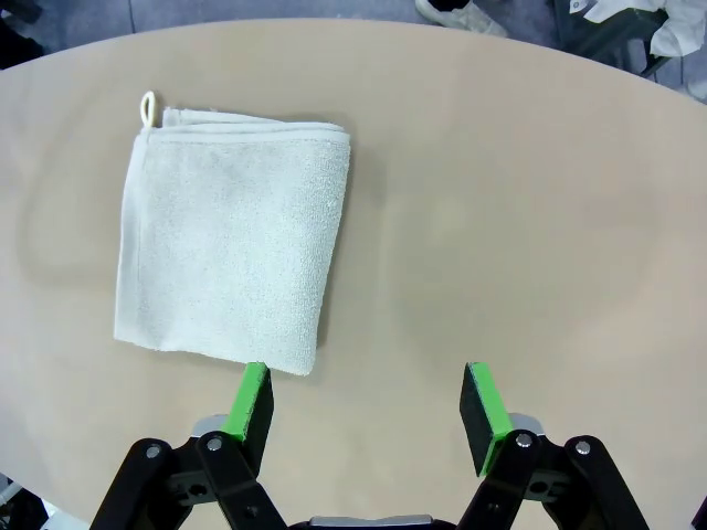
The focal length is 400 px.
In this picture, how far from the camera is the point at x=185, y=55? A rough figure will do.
Roughly 29 centimeters.
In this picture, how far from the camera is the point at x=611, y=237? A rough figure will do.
Roughly 28 centimeters.
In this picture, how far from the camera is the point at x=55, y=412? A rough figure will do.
Roughly 36 centimeters.
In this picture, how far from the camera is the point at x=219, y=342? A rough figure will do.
Roughly 32 centimeters.
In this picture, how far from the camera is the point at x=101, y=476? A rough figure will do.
Roughly 37 centimeters.
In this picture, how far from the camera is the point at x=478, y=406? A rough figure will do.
Roughly 12 centimeters.
